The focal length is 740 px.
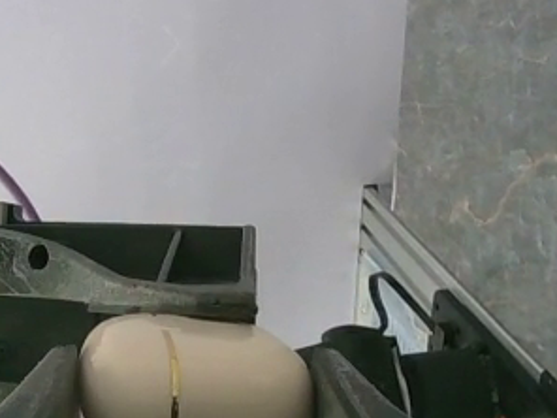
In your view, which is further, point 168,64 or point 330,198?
point 330,198

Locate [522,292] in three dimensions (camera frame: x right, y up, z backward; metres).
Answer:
(0.164, -0.058, -0.512)

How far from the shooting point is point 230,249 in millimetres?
229

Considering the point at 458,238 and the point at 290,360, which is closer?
the point at 290,360

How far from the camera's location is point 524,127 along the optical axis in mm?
500

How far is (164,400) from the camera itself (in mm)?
128

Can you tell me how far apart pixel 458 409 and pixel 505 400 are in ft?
0.109

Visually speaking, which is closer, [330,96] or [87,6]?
[87,6]

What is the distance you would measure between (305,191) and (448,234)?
8.72 inches

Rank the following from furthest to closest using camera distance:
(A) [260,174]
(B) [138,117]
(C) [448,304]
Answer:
(A) [260,174] → (B) [138,117] → (C) [448,304]

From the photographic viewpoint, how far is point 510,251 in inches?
20.70

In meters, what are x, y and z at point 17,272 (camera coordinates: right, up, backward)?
(-0.077, -0.019, -0.212)

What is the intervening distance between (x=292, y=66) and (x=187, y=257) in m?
0.550

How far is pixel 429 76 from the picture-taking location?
0.640 meters

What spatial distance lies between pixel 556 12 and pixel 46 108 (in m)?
0.467

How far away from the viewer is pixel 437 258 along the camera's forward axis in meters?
0.646

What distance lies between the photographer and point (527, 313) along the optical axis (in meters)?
0.508

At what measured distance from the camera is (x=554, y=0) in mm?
461

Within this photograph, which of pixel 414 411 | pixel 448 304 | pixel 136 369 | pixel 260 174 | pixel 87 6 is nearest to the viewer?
pixel 136 369

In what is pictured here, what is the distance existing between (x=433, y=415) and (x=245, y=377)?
1.338 feet

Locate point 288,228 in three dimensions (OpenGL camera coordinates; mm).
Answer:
(10, -23, -818)

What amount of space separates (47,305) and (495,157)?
39.0 centimetres

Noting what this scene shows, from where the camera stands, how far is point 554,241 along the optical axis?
47.2 cm
